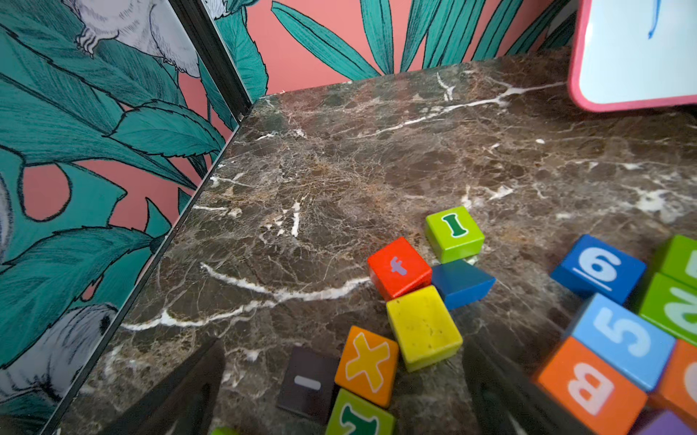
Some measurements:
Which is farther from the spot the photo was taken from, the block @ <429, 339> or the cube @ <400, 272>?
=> The cube.
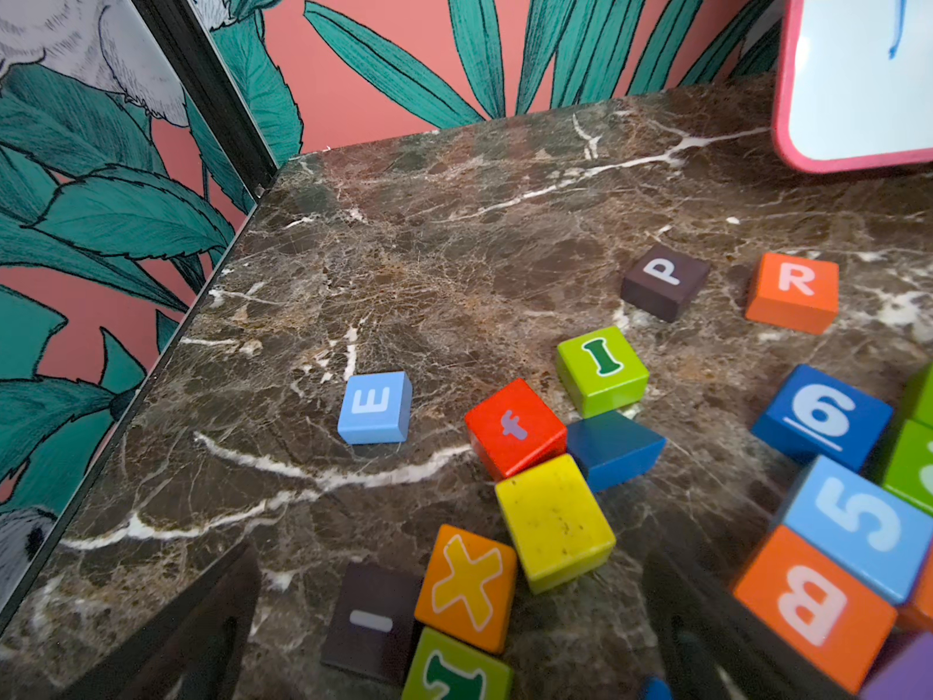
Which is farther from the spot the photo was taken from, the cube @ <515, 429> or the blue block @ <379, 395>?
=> The blue block.
